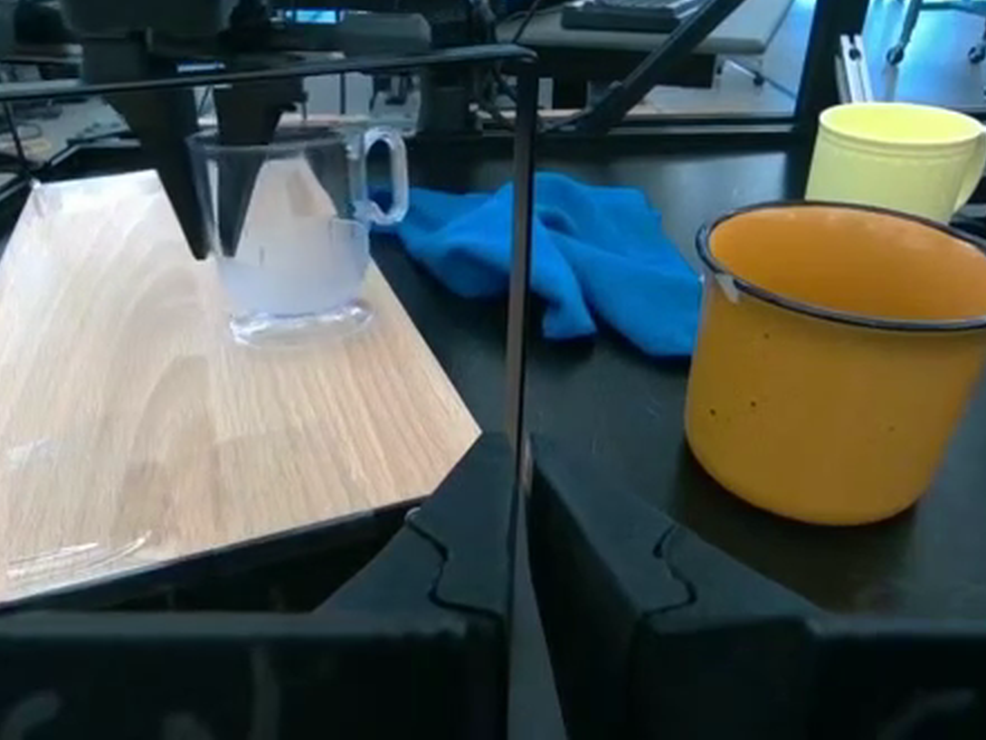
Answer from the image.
If the orange mug at 846,280 were slid to the yellow mug at 902,150, which way would it move in the image, down or up?

up

Which way must the orange mug at 846,280 move to be centred horizontally in the photo, right or left?

left

For horizontal centring in the photo, must the yellow mug at 902,150 travel left or right?

left

